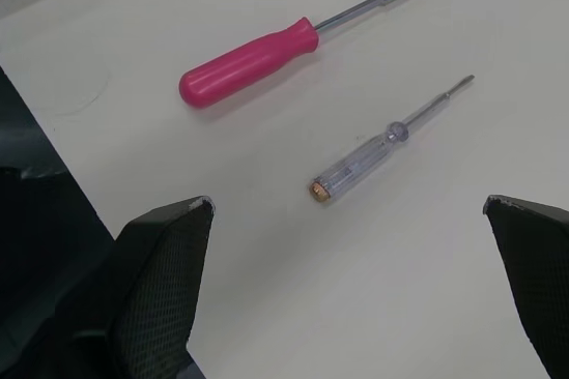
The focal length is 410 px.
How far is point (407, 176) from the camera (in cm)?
26.2
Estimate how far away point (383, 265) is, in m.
0.25
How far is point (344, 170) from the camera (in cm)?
25.4
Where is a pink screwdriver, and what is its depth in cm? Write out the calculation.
Location: (233, 70)
Endpoints: (296, 23), (310, 52)
Size in pixels = sqrt((310 - 296)^2 + (52 - 23)^2) = 32 px
Physical size ≈ 2.0 cm
Distance = focal length * physical size / size in pixels = 410 * 2.0 / 32 = 25.6 cm
